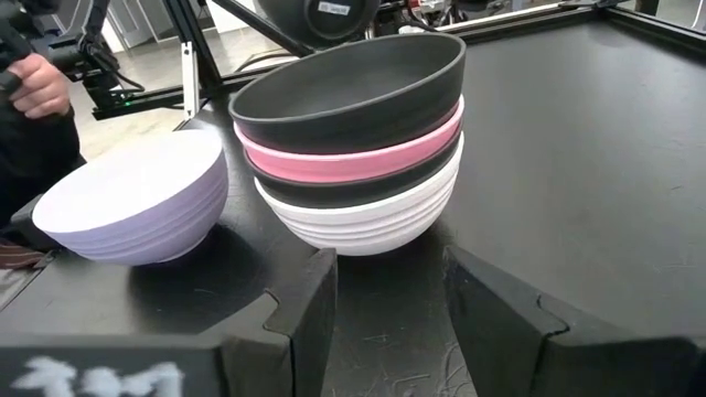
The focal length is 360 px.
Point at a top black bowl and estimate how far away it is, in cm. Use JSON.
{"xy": [314, 119], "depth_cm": 16.8}
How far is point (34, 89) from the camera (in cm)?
47.0
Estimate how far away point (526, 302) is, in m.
0.069
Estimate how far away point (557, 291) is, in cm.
21.8
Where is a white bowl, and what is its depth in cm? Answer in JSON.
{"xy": [116, 203], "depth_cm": 33.6}
